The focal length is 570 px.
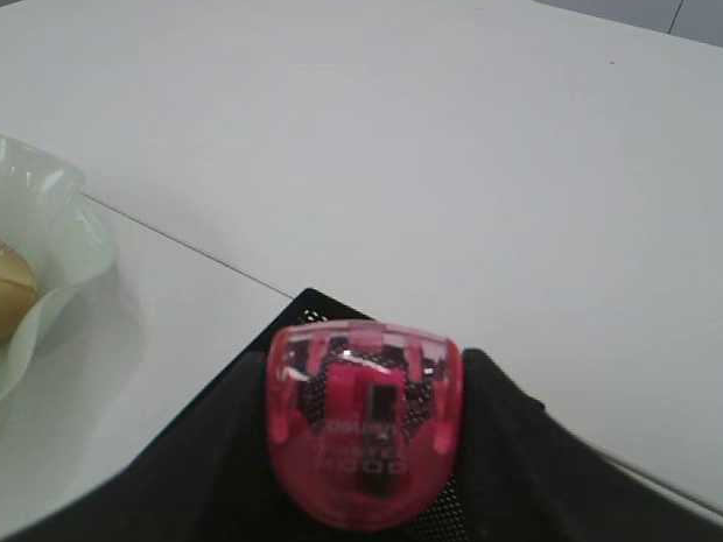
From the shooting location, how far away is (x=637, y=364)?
292 mm

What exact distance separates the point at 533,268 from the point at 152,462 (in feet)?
0.96

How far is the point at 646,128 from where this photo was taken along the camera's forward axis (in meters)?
0.48

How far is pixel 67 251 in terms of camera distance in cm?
27.5

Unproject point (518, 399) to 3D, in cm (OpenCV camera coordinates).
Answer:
(2.6, 2.1, 9.6)

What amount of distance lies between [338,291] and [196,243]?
0.301 ft

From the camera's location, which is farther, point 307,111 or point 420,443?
point 307,111

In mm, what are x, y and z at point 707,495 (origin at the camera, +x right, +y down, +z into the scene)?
(144, 94, 243)

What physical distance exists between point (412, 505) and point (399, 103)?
1.389 ft

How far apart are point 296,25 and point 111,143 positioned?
283 millimetres

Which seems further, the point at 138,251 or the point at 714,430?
the point at 138,251

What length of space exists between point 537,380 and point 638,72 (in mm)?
423

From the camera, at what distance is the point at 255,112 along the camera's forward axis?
0.46m

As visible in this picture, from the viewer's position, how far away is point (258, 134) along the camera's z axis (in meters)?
0.43

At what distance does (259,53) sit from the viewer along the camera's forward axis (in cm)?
54.6

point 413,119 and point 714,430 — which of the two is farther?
point 413,119

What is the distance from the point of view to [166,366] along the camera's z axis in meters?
0.27

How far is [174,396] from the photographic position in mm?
260

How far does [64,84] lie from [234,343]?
0.33 meters

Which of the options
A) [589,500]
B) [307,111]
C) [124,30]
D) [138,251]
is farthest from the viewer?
[124,30]

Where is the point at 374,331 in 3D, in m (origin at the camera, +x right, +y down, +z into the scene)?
(0.003, 0.011, 0.108)

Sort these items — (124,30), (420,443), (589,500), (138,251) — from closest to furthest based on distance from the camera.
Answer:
(589,500) < (420,443) < (138,251) < (124,30)

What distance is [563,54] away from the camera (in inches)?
23.17
